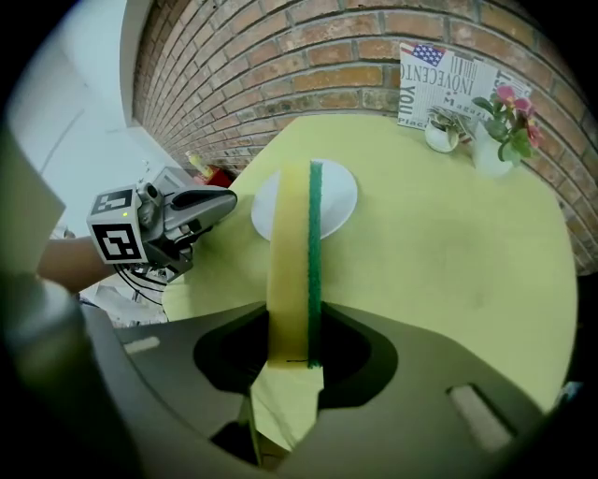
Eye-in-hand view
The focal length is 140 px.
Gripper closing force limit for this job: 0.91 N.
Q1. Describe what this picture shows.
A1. A gripper holds a yellow and green sponge over a light green table with a white plate and potted plants, while another hand-held gripper with black-and-white markers is on the left.

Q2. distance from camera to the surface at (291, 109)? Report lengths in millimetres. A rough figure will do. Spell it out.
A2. three hundred fifty-six millimetres

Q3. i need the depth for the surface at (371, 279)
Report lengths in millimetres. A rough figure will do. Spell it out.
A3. one hundred thirty-two millimetres

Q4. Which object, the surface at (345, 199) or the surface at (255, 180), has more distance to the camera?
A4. the surface at (255, 180)

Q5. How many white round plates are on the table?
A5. Just one.

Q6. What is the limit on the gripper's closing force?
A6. The closing force limit is 0.91 N.

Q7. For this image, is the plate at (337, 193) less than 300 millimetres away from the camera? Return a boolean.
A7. true

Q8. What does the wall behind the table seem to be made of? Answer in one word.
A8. Brick

